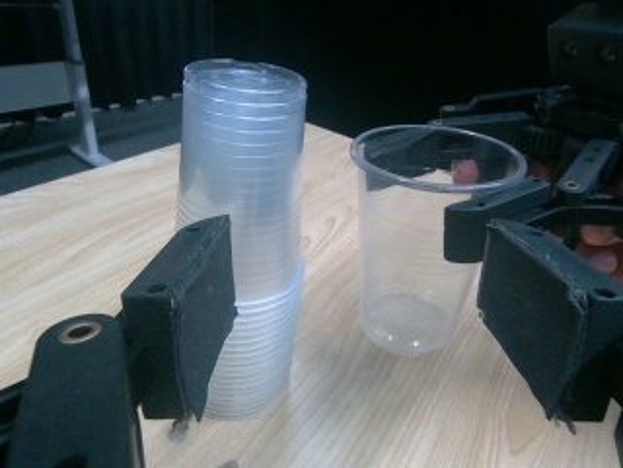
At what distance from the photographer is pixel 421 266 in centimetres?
17.3

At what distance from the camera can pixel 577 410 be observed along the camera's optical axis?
0.07 meters

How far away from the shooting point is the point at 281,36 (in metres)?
1.26

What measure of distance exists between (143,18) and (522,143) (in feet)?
7.94

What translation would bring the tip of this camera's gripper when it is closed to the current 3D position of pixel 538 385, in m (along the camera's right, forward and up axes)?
(0.032, -0.033, -0.021)

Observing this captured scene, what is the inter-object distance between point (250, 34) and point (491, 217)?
4.526 feet

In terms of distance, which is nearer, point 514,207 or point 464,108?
point 514,207

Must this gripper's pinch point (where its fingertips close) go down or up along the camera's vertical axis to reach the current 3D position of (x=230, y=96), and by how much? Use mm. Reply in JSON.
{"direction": "up", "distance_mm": 59}

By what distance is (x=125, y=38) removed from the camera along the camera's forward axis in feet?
7.00

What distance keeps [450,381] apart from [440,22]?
0.87 m

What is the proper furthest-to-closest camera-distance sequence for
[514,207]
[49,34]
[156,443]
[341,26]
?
1. [49,34]
2. [341,26]
3. [156,443]
4. [514,207]

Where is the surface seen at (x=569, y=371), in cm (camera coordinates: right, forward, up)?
(4.4, 7.1, -2.3)

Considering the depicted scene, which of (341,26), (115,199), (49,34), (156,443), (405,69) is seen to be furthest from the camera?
(49,34)

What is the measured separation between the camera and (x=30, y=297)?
0.30m

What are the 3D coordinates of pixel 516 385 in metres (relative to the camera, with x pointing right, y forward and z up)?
(0.143, 0.290, -0.105)

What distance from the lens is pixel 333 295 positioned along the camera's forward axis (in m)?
0.35

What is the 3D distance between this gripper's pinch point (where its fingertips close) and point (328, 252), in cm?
28.5

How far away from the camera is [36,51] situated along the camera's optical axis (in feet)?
5.64

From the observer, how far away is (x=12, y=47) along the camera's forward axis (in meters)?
1.65

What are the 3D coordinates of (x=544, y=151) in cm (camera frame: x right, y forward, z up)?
(11.5, 20.6, 4.1)

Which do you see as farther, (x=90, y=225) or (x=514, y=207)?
(x=90, y=225)

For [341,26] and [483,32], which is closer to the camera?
[483,32]

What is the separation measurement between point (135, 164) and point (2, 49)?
1.62 m

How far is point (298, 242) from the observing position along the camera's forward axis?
8.45 inches

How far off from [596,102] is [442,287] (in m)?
0.11

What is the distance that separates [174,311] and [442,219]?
0.12 meters

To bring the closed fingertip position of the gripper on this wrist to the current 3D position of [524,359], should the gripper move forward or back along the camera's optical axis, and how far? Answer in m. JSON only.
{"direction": "back", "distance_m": 0.029}
